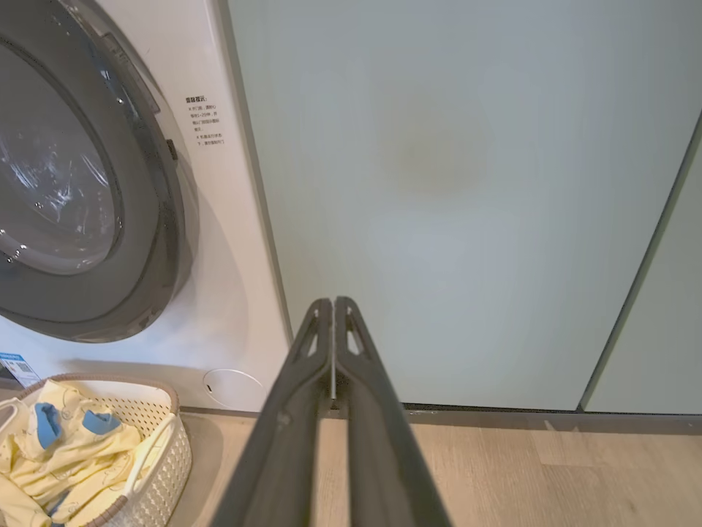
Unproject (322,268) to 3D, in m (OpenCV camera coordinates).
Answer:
(-0.036, 0.006, 0.440)

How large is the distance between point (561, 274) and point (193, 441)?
0.631 m

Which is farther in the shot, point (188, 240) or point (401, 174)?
point (188, 240)

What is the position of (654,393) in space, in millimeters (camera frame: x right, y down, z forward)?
(428, 183, 508)

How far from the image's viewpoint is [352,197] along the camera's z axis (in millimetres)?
386

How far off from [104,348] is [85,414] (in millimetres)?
104

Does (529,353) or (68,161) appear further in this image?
(529,353)

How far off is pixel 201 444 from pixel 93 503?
6.87 inches

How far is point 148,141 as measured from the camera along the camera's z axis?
332 mm

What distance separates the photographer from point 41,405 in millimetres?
498

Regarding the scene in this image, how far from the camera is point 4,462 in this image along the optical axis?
18.93 inches

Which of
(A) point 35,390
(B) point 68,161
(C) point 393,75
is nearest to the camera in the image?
(C) point 393,75

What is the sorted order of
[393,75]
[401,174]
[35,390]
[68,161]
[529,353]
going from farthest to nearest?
[35,390], [529,353], [68,161], [401,174], [393,75]

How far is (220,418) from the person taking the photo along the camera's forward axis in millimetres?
651

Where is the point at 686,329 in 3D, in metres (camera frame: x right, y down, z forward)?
(0.414, 0.081, 0.443)

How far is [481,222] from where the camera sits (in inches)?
15.35

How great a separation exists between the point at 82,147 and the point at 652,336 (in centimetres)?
72.9

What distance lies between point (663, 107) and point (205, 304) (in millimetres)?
546

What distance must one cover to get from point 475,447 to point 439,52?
0.573 meters

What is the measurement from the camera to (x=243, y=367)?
559mm

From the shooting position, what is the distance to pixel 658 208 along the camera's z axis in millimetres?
366

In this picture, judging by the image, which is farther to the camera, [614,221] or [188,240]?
[188,240]

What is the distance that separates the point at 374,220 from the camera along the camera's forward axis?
1.309 ft
